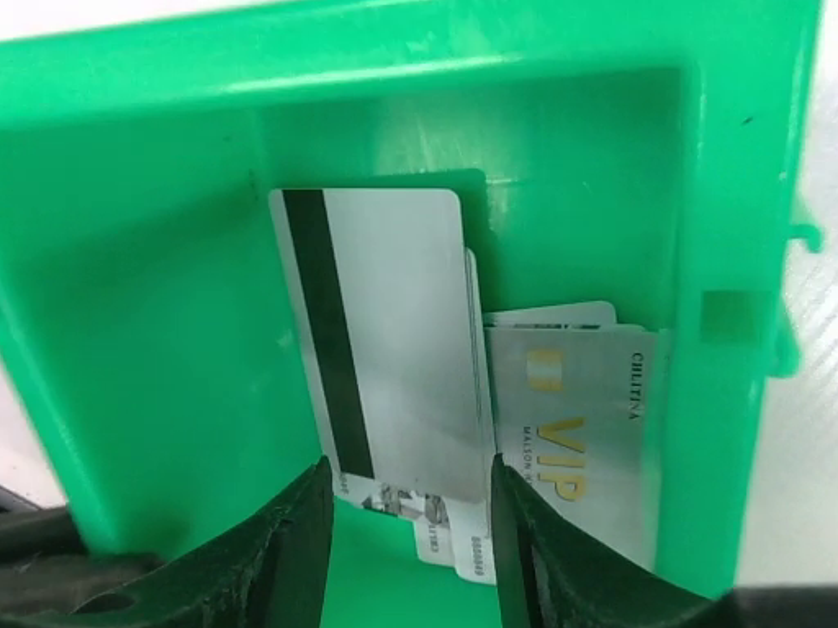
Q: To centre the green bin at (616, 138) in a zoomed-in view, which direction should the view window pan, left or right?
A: Right
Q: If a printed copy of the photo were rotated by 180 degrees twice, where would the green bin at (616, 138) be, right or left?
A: Right
